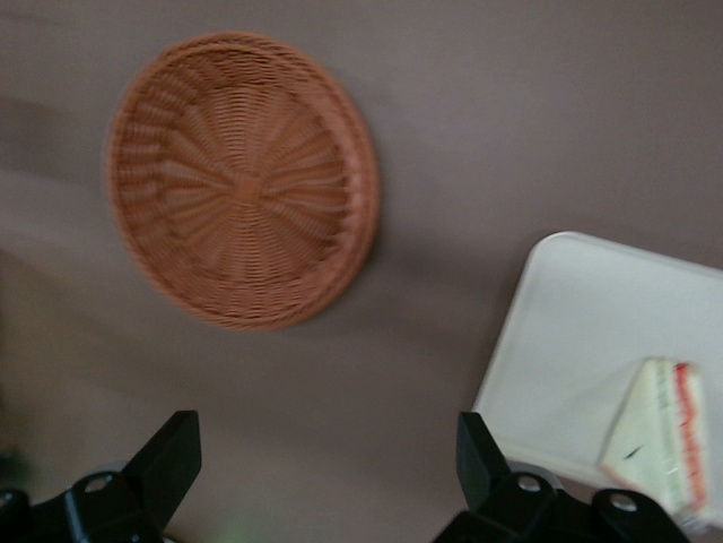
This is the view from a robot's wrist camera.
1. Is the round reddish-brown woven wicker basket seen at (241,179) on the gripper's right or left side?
left
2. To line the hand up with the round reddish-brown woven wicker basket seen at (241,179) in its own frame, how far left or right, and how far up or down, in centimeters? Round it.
left by 12 cm, up by 11 cm
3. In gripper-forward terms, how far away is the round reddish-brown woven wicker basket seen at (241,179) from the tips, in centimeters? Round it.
about 33 cm
